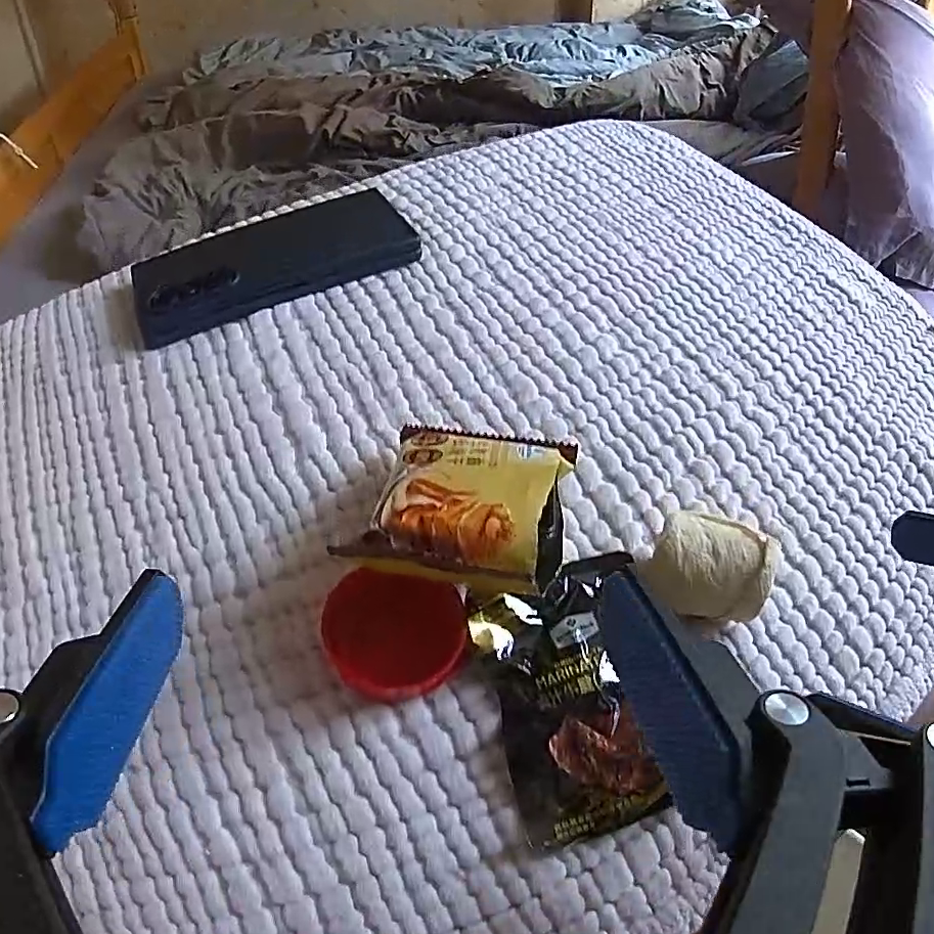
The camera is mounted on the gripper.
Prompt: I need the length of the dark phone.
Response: Approximately 6.2 inches.

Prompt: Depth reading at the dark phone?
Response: Approximately 12.7 inches.

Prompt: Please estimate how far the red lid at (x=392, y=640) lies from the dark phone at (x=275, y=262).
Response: Approximately 8.3 inches.

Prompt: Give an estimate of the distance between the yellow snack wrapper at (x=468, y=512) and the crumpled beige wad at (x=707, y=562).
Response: Approximately 3.2 inches.

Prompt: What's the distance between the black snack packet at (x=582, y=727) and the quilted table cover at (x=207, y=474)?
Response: Approximately 6.9 inches.

